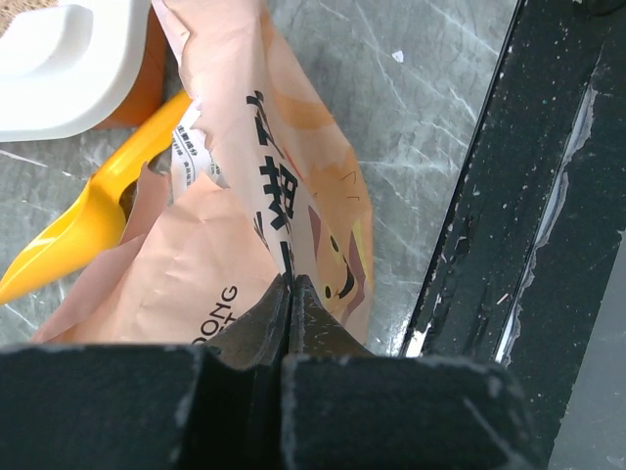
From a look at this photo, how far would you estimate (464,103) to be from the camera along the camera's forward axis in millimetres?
289

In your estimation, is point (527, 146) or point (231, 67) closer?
point (231, 67)

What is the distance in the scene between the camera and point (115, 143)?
322mm

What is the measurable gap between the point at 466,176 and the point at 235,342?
9.96 inches

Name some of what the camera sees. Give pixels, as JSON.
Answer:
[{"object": "bag", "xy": [245, 225]}]

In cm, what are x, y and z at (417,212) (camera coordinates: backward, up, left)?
(-29.0, 1.9, -8.0)

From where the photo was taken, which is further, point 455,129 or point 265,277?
point 455,129

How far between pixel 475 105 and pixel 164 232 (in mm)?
244

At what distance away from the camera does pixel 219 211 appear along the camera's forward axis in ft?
0.583

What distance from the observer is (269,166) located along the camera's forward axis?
133 millimetres

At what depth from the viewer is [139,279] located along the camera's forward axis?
0.158m

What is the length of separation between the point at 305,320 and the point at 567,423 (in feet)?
0.898

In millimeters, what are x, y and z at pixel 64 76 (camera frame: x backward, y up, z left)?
(-201, 85, 132)

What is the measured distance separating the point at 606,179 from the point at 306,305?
10.81 inches

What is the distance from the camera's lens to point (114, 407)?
0.102 ft

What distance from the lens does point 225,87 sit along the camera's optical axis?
0.481 ft

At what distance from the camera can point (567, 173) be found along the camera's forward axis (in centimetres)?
27.4

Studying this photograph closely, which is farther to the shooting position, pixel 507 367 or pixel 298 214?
pixel 507 367
